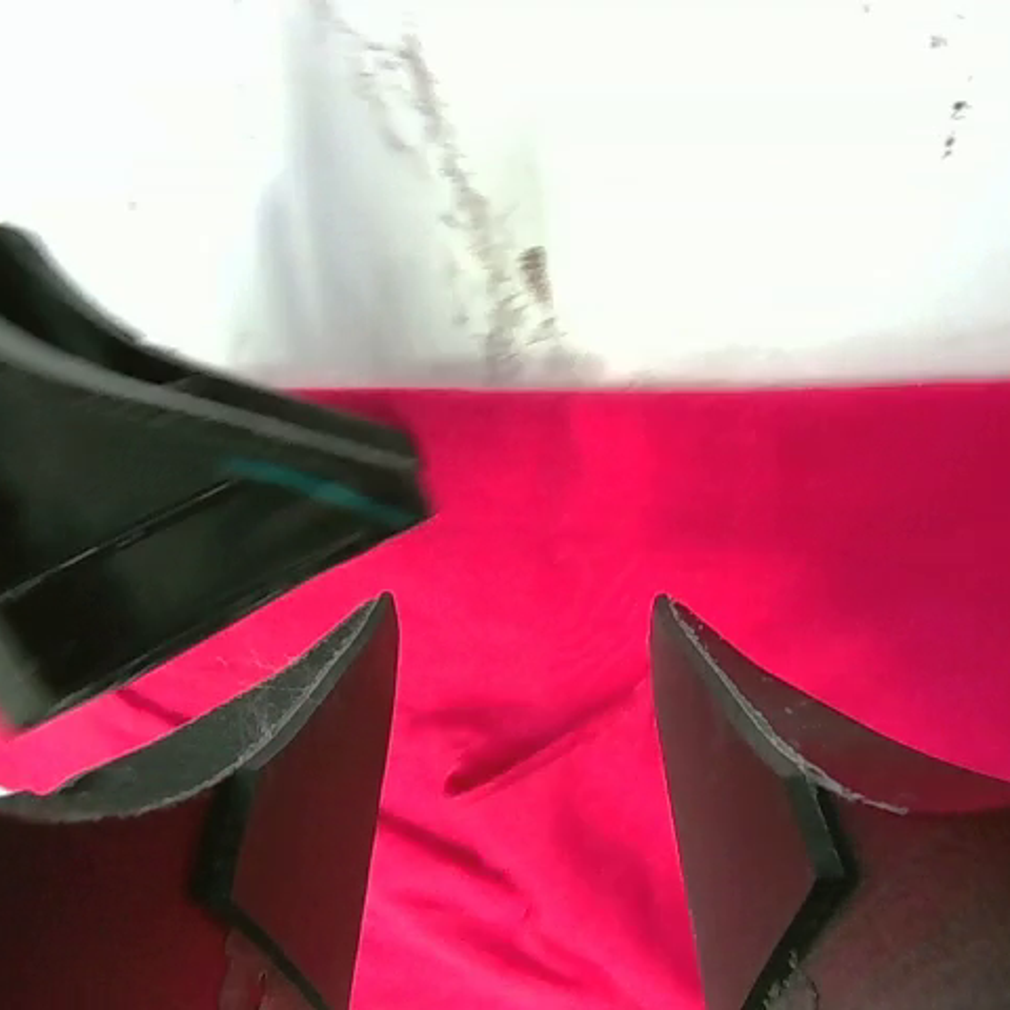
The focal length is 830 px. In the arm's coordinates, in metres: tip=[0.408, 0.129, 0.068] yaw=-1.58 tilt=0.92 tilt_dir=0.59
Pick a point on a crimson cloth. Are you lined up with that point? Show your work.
Crimson cloth: at (968, 567)
Where the gripper would land, going straight down: (650, 571)
Offset right in the picture ≈ 0.066 m
Offset up in the picture ≈ 0.010 m
Picture right, in the arm's axes = (cos(yaw), sin(yaw)) = (cos(-1.58), sin(-1.58)) = (-0.009, -1.000)
Picture up, in the arm's axes = (-sin(yaw), cos(yaw)) = (1.000, -0.009)
Move = offset right × picture right + offset up × picture up = 0.066 × (-0.009, -1.000) + 0.010 × (1.000, -0.009) = (0.009, -0.066) m
New position = tip + move = (0.408, 0.129) + (0.009, -0.066) = (0.417, 0.063) m
Distance to move = √(0.009² + (-0.066)²) = 0.067 m
Lined up (within 0.02 m)? 0.067 ≥ 0.02, so no
